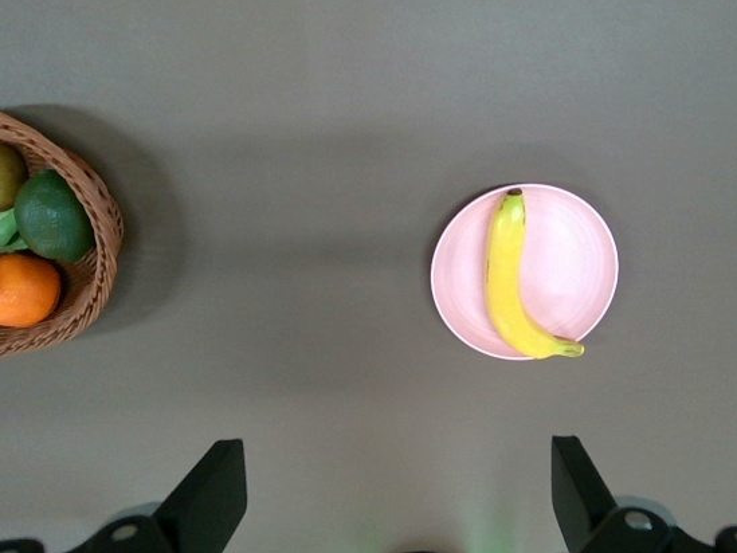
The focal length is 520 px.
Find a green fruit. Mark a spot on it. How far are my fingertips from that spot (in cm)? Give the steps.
Where the fingertips would meet: pixel (398, 446), depth: about 16.4 cm
Green fruit: pixel (55, 227), depth: about 47.9 cm
Ahead = object depth - fingertip depth = 47.9 - 16.4 = 31.5 cm
Right of the fingertips: about -34.0 cm
Down from the fingertips: about -8.7 cm
Distance = sqrt(ahead^2 + right^2 + down^2) = sqrt(31.5^2 + (-34.0)^2 + (-8.7)^2) = 47.2 cm
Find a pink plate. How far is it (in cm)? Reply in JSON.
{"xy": [568, 281], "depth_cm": 57.1}
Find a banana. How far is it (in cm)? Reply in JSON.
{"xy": [514, 325], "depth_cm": 55.3}
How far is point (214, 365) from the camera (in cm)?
60.8
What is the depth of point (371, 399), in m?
0.624
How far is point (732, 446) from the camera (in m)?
0.648
